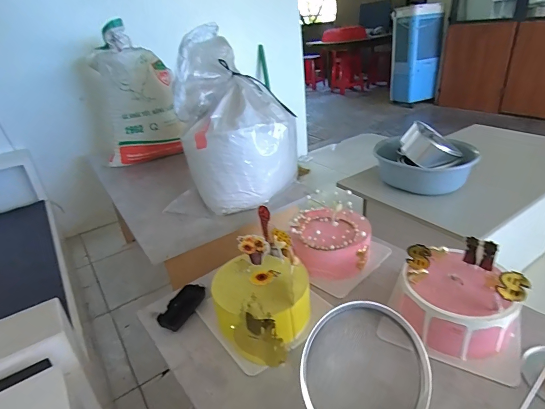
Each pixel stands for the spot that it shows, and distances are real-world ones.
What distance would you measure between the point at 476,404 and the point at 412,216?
84.2 centimetres

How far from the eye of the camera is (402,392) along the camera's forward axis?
462mm

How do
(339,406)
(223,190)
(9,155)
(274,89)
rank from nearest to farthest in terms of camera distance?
(339,406) → (223,190) → (9,155) → (274,89)

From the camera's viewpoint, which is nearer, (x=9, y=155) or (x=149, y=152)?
(x=149, y=152)

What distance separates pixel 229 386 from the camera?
21.73 inches

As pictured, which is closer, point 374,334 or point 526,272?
point 374,334

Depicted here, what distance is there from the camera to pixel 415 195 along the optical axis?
1.25 metres

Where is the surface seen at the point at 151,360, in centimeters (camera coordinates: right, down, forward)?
(-40.2, 51.8, 115.0)

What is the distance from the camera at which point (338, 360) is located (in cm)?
46.2

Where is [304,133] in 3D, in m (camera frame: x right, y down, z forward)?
(0.244, -0.545, 2.656)

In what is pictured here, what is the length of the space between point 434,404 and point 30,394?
1.928 ft

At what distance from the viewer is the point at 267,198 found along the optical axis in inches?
41.15

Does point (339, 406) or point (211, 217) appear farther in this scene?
point (211, 217)

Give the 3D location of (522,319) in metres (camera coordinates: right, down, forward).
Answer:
(0.433, 0.199, 0.598)

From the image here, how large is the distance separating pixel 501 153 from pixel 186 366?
1520mm

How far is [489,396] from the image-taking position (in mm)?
496

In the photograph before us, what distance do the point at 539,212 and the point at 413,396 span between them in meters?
1.13

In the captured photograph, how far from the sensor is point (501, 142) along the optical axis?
4.875 ft

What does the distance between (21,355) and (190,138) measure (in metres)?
0.66

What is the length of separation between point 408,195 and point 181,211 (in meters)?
0.80

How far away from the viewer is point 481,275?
57.5 centimetres

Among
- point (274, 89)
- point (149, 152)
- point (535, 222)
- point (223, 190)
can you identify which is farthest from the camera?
point (274, 89)

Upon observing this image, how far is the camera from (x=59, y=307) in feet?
2.28
